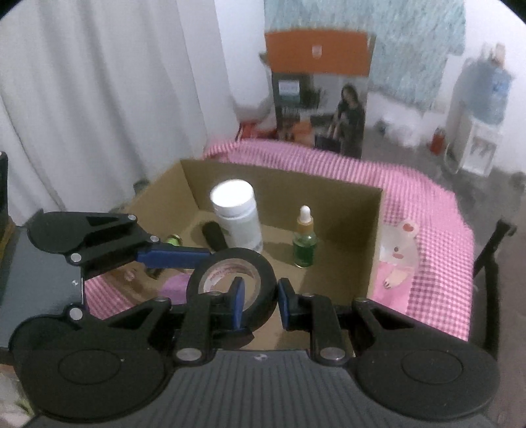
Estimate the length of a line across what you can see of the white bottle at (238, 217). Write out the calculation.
True size ~ 5.1 cm
Endpoints: (217, 222), (257, 213)
Size in the image = sqrt((257 - 217)**2 + (222 - 213)**2) = 41 px
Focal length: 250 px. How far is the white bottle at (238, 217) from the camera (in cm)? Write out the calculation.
Distance = focal length * true size / size in the image = 250 * 5.1 / 41 = 31.1 cm
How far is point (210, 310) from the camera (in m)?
0.090
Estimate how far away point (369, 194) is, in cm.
27.4
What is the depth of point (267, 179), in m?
0.322
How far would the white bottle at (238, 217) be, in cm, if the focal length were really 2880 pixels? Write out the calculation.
Distance = focal length * true size / size in the image = 2880 * 5.1 / 41 = 358.2 cm
